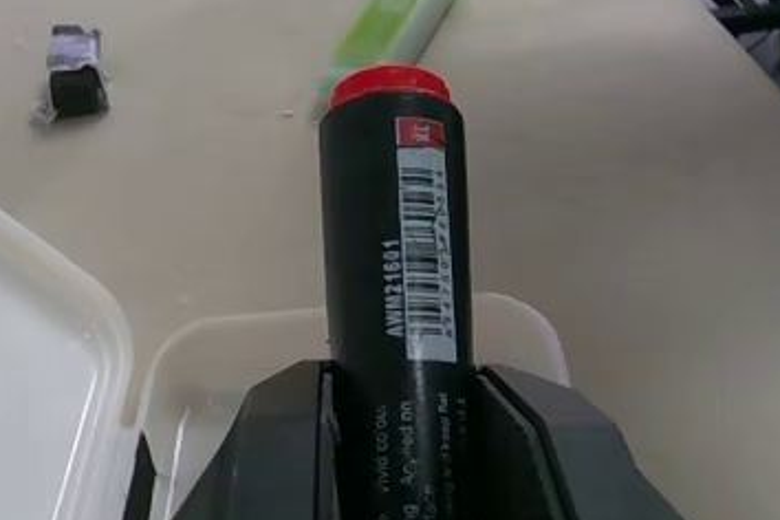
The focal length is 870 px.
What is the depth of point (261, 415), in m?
0.082
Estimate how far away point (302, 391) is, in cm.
8.9
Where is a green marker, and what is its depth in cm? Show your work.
Location: (413, 3)
Opposite edges: (368, 5), (424, 45)
Span in the image = √((424 − 368)² + (45 − 5)²) = 69 px
Physical span ≈ 2.5 cm
Depth = focal length × physical span ÷ span in the image = 870 × 2.5 ÷ 69 = 31.5 cm
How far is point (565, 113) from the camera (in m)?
0.271
